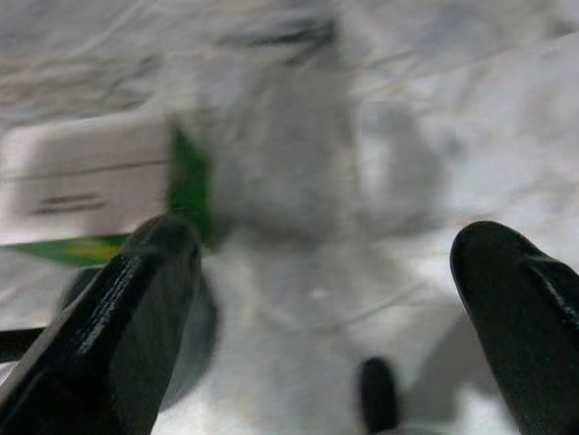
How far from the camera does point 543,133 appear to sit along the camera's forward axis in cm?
76.1

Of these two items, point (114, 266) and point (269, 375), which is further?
point (269, 375)

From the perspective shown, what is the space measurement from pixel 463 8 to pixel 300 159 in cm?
46.6

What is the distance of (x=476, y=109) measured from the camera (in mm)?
775

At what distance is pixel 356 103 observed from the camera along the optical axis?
80.3 cm

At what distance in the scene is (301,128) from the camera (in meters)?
0.811

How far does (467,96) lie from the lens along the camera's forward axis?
0.780 m

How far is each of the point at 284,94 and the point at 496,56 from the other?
0.436m

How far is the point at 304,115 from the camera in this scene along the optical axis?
2.670 ft

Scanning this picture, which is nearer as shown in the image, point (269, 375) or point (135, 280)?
point (135, 280)

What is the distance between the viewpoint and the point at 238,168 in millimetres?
817

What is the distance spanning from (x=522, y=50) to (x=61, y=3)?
3.370 ft

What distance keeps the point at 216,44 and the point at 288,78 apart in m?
0.179

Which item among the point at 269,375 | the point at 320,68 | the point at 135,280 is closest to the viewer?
the point at 135,280

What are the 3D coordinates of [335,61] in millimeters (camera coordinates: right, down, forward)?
(96, -322, 823)

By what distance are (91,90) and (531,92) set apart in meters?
0.916

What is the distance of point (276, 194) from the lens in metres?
0.801

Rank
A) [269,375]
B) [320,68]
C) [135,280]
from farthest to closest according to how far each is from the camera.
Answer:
[320,68]
[269,375]
[135,280]

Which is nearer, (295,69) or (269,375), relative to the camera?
(269,375)

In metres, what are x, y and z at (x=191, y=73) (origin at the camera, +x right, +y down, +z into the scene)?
(-0.209, -0.307, 0.858)

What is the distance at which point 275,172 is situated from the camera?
0.807m

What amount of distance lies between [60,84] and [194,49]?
309 mm

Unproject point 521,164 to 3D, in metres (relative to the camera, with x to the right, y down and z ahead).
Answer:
(0.447, -0.101, 0.754)
